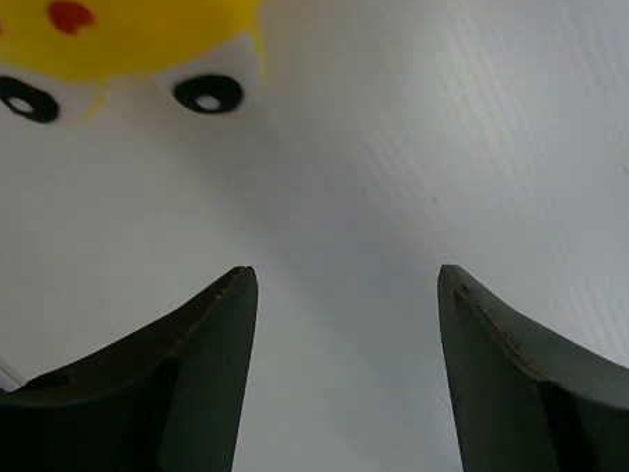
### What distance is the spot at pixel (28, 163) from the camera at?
~26cm

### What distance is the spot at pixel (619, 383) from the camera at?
~7cm

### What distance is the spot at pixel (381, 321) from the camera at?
~29cm

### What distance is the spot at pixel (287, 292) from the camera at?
~29cm

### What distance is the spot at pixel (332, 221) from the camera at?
~26cm

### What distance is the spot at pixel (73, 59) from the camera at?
~16cm

